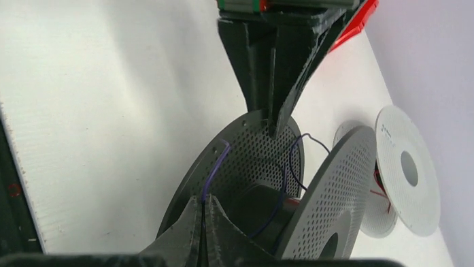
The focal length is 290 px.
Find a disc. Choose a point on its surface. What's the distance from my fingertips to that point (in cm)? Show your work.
Where the fingertips would meet: at (204, 201), depth ≈ 14.9 cm
Disc: at (403, 156), depth ≈ 44.5 cm
Forward = object depth - fingertip depth = 44.5 - 14.9 = 29.6 cm
Right of the fingertips ≈ 30.2 cm
Down from the fingertips ≈ -3.3 cm
Distance = √(forward² + right² + down²) = √(29.6² + 30.2² + (-3.3)²) = 42.4 cm
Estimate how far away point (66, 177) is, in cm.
22.2
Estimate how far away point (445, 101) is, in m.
0.58
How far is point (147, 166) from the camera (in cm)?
26.4
